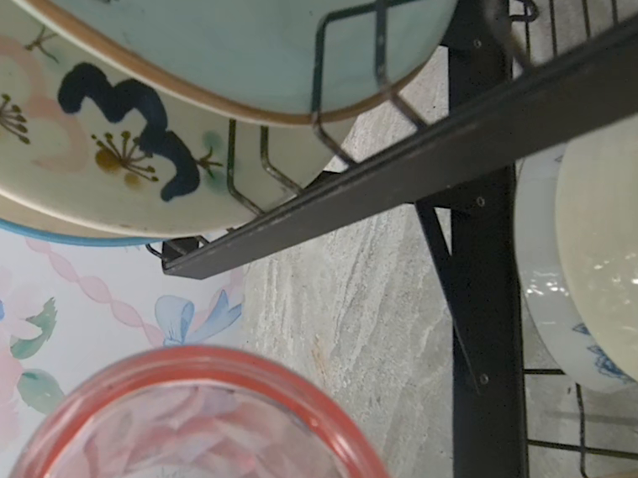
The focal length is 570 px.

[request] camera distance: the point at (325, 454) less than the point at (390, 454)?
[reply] yep
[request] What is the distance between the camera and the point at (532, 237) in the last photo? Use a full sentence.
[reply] The point at (532, 237) in the last photo lies at roughly 25.0 centimeters from the camera.
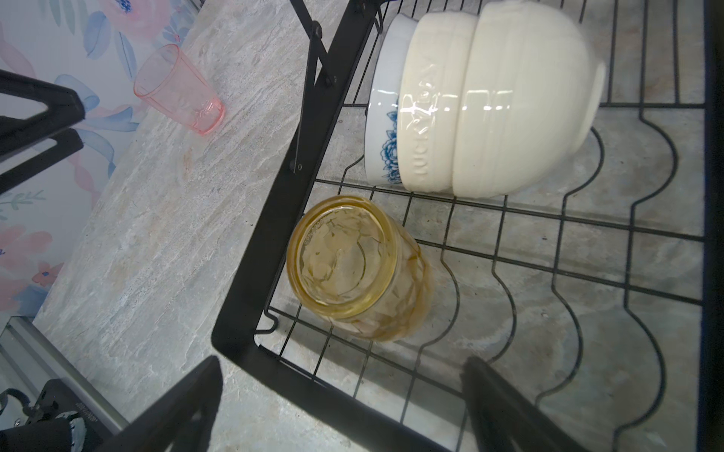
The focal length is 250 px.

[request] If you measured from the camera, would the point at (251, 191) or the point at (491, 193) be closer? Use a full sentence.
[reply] Between the point at (251, 191) and the point at (491, 193), the one closer to the camera is the point at (491, 193).
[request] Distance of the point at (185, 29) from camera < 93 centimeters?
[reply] yep
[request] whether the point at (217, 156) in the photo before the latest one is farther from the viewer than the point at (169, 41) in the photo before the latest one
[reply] yep
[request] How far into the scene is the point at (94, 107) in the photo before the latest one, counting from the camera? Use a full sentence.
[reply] The point at (94, 107) in the photo before the latest one appears at a camera distance of 14.8 centimeters.
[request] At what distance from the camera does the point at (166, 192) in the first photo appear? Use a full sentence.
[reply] Looking through the camera, the point at (166, 192) in the first photo is about 15.4 centimeters away.
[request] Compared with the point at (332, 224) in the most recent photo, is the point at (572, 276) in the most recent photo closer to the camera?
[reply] nope
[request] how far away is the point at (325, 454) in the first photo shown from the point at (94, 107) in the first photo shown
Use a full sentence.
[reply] The direct distance between the point at (94, 107) in the first photo shown and the point at (325, 454) in the first photo shown works out to 10.9 centimeters.
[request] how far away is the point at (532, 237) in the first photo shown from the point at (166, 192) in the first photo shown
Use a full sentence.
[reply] The segment joining the point at (166, 192) in the first photo shown and the point at (532, 237) in the first photo shown has a length of 15.7 centimeters.
